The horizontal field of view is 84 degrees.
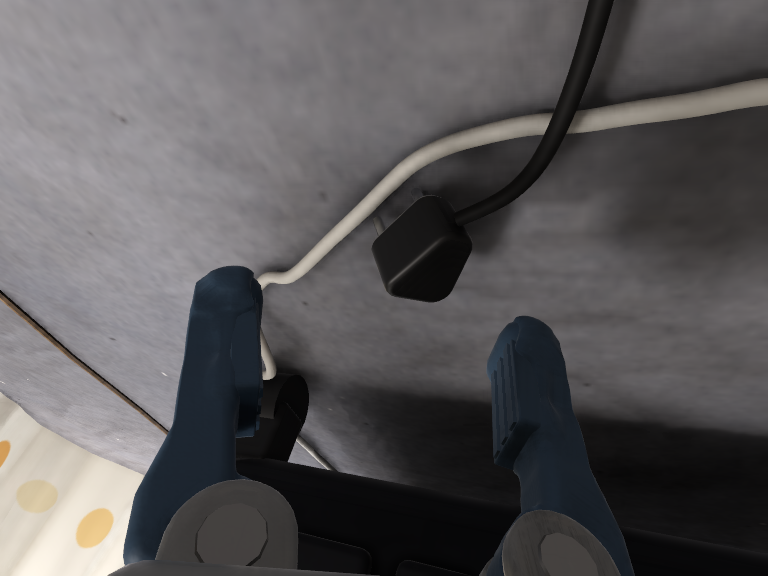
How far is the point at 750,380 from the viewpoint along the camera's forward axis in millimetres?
233

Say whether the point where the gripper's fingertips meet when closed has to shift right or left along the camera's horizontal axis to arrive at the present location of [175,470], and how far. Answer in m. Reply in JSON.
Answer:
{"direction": "left", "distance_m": 0.031}

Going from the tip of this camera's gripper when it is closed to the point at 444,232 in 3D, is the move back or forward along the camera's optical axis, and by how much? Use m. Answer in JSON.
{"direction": "forward", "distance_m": 0.037}

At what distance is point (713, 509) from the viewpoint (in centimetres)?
36.9

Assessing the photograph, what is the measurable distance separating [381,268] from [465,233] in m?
0.04

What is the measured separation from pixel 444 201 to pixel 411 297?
0.04 meters

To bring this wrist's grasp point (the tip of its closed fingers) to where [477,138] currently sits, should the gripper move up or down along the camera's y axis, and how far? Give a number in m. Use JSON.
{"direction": "up", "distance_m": 0.066}

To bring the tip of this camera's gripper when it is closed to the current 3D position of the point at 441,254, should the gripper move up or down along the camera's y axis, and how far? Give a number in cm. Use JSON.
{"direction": "up", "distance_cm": 2.3}

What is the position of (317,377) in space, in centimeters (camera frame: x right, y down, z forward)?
(-5.7, 7.7, 36.5)

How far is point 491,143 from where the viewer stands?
167 mm

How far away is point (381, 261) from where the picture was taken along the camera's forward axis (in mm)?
177

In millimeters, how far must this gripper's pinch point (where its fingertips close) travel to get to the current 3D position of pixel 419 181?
89

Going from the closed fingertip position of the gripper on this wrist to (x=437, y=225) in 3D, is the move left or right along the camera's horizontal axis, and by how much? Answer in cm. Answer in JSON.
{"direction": "right", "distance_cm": 2.1}

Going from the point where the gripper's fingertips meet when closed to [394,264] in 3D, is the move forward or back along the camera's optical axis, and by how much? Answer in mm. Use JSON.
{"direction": "forward", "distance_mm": 48}

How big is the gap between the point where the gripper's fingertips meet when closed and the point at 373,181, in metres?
0.09

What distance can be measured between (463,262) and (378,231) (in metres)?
0.04

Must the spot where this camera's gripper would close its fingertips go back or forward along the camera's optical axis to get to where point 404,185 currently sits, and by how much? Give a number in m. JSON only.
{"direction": "forward", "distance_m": 0.069}

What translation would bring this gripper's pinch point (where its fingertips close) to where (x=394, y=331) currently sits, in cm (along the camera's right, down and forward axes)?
(0.8, 1.9, 16.0)

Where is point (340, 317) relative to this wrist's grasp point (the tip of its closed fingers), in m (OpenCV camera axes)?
(-0.029, 0.010, 0.163)

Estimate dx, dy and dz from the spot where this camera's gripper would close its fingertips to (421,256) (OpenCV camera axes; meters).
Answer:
(0.015, -0.022, 0.040)
